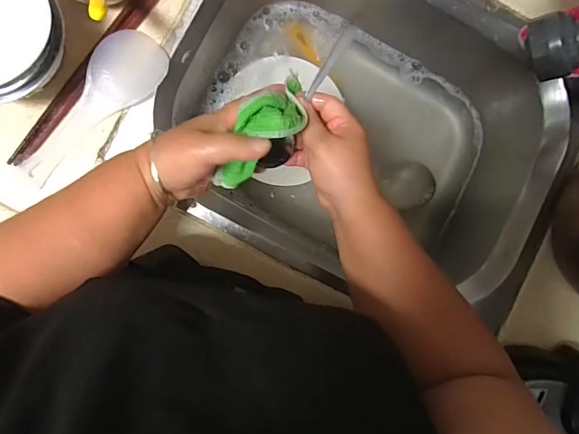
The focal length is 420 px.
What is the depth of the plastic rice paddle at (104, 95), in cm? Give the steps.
Edge pixels: (142, 31), (40, 187)
Real span ≈ 20.0 cm
Span in the image = √((142 − 40)² + (187 − 31)²) = 186 px
Distance from the camera = focal length × real span ÷ span in the image = 420 × 20.0 ÷ 186 = 45.2 cm
